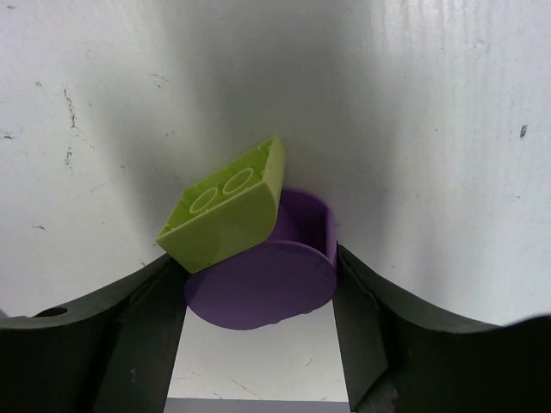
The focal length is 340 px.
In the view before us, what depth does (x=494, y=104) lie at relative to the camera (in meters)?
0.106

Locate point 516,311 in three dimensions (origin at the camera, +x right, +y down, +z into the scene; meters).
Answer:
(0.117, 0.049, 0.161)

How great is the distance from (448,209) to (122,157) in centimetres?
13.3

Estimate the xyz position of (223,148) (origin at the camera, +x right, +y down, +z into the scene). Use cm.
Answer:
(-2.0, -2.4, 12.9)

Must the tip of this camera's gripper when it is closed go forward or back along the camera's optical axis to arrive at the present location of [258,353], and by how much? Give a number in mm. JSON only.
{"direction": "forward", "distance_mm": 67}

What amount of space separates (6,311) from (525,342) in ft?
0.953

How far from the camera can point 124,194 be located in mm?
151

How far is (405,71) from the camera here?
0.340 ft

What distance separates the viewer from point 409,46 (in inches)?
3.91

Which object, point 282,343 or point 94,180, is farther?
point 282,343

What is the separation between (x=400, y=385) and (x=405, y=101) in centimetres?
8.4

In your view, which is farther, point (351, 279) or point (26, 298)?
point (26, 298)

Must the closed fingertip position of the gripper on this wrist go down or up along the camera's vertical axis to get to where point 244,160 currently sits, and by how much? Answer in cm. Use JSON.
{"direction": "up", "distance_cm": 3.6}

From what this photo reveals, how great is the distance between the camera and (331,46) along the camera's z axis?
103 millimetres

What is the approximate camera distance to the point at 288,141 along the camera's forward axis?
124mm

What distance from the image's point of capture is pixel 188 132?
127 mm

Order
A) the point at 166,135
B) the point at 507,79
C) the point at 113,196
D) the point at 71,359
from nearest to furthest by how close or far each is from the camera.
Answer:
the point at 71,359 → the point at 507,79 → the point at 166,135 → the point at 113,196

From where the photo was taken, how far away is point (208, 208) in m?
0.113

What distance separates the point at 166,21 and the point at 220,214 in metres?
0.063

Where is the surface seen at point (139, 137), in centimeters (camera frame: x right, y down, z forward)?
(-5.3, -2.9, 13.2)

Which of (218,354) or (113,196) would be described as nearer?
(113,196)

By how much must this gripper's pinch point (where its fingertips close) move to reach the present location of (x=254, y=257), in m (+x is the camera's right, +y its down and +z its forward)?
(-0.001, -0.001, -0.032)

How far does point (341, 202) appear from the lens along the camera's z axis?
13.7 centimetres

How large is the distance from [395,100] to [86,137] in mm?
119

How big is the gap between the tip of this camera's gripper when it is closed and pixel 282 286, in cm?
2.9

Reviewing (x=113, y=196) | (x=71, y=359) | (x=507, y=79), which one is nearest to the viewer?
(x=71, y=359)
